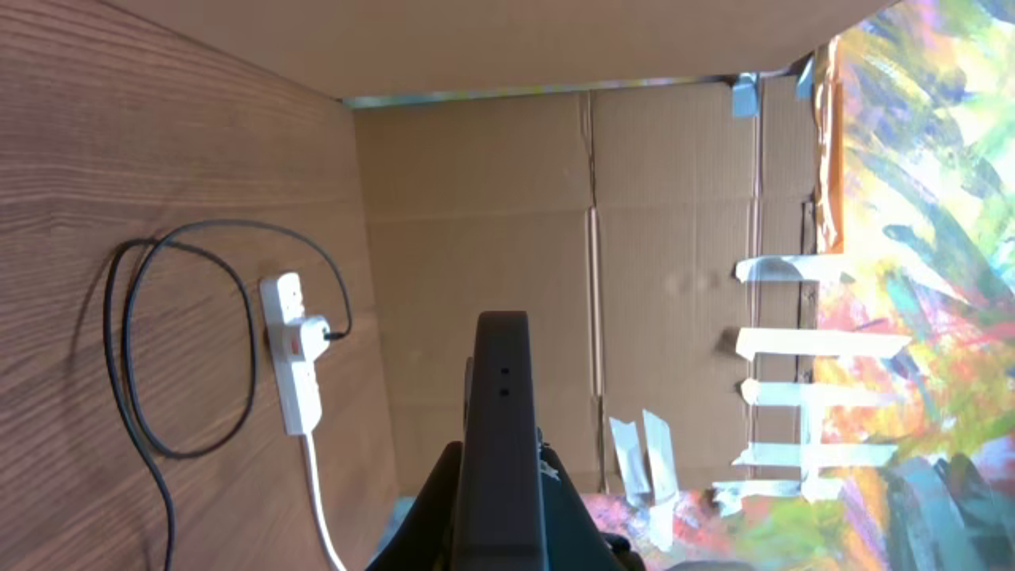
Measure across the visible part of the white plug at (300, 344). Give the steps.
Real size ≈ 20.4 cm
Edges: (287, 273), (315, 424)
Size in the image = √((315 − 287)² + (424 − 273)²) = 154 px
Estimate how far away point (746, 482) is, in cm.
105.3
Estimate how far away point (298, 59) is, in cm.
62.4
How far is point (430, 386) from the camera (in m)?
1.054
